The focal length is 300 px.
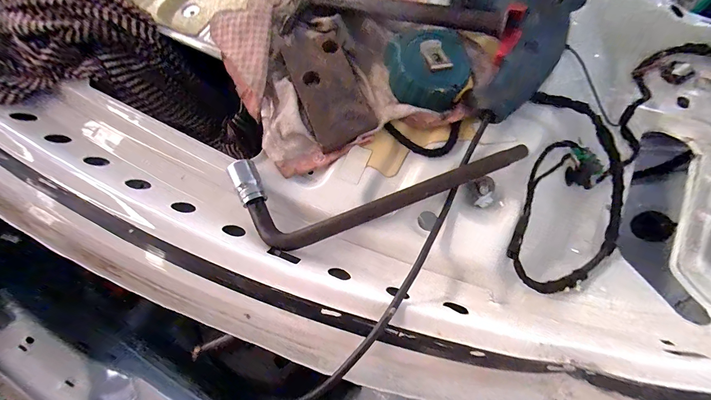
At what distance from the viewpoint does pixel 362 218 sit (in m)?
0.269

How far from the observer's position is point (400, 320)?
22.6 centimetres

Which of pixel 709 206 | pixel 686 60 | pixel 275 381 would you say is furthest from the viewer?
pixel 275 381

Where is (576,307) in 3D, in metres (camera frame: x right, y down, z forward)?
(0.196, 0.095, 0.270)

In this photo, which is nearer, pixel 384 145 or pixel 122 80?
pixel 384 145

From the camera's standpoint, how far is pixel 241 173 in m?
0.266

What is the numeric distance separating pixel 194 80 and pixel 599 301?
0.509 metres

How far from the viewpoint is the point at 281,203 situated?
284 millimetres

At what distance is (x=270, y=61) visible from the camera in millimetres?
320

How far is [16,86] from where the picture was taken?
1.045ft

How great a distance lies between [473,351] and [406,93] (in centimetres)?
23.0

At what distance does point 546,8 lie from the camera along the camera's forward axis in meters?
0.301

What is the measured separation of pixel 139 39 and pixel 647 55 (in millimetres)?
643

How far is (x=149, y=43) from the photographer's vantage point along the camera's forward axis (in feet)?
1.115

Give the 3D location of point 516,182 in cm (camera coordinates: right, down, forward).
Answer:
(16.0, -1.8, 30.4)

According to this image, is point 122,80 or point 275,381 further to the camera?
point 275,381

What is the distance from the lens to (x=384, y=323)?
0.220 meters

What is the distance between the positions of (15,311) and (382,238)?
0.832 meters

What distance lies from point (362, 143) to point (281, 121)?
0.084m

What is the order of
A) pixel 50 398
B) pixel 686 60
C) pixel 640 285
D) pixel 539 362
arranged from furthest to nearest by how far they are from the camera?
pixel 50 398, pixel 686 60, pixel 640 285, pixel 539 362

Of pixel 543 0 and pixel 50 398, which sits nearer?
pixel 543 0

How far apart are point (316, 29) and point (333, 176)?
0.173m

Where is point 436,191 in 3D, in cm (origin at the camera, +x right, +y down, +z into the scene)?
(7.4, -0.8, 27.7)
